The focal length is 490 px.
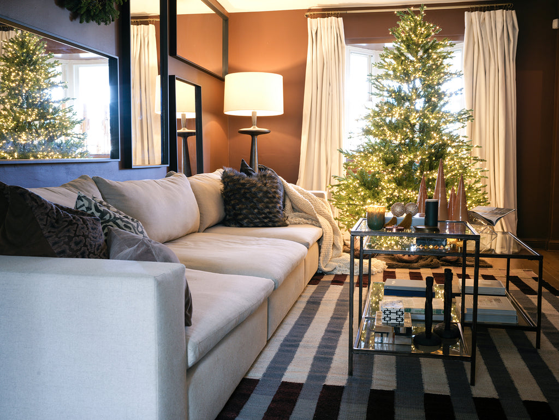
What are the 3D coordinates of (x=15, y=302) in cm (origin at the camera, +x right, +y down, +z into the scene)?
(-71, 25, 133)

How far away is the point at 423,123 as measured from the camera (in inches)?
173

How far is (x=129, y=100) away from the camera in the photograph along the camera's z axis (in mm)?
3273

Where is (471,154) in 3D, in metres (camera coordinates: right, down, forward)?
(1.95, -0.57, 5.04)

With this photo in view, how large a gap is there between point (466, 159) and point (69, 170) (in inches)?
130

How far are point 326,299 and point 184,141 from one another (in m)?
1.97

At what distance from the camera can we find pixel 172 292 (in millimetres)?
1295

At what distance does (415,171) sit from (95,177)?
291 centimetres

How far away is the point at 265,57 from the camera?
5.51 m

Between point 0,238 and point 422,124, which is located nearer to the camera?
point 0,238

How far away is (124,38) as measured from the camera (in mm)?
3256

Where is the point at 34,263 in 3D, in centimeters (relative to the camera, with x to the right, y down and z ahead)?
(-68, 15, 138)

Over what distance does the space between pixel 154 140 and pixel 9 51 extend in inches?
60.1

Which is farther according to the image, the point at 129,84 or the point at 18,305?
the point at 129,84

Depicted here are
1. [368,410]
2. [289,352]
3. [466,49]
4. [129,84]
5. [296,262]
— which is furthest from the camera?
[466,49]

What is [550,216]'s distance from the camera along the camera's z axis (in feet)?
16.6

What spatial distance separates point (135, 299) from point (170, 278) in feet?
0.33

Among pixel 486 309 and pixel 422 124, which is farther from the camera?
pixel 422 124

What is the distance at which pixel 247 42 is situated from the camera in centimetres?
552

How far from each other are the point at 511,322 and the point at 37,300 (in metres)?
1.99

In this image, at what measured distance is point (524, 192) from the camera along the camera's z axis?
5.13m

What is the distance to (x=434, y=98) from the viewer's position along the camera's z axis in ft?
14.4

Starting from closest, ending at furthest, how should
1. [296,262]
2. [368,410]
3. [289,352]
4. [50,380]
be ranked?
1. [50,380]
2. [368,410]
3. [289,352]
4. [296,262]
